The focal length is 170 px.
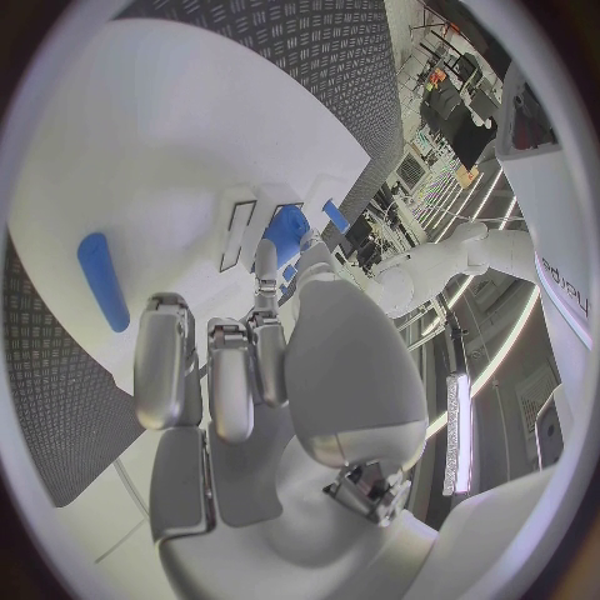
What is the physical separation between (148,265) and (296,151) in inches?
4.95

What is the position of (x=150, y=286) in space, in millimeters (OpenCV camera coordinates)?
(-97, -7, 89)

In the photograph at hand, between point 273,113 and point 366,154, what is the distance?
0.225 metres

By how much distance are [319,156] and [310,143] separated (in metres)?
0.026

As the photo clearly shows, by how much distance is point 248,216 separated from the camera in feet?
0.362

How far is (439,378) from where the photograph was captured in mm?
1747

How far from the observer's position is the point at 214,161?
0.073m

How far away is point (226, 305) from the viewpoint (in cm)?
21.4

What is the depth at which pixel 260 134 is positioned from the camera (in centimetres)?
8.2

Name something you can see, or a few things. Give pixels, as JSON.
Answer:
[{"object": "long blue block", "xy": [103, 281]}]

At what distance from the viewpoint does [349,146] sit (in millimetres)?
168

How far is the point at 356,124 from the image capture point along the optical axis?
0.473ft

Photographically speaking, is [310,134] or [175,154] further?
[310,134]

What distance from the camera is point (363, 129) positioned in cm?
16.1

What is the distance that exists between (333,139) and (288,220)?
9.2cm

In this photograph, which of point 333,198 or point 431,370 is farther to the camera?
point 431,370

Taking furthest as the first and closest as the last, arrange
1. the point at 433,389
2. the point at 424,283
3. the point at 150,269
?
1. the point at 433,389
2. the point at 424,283
3. the point at 150,269

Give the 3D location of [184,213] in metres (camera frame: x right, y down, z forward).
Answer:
(-0.063, -0.040, 0.080)
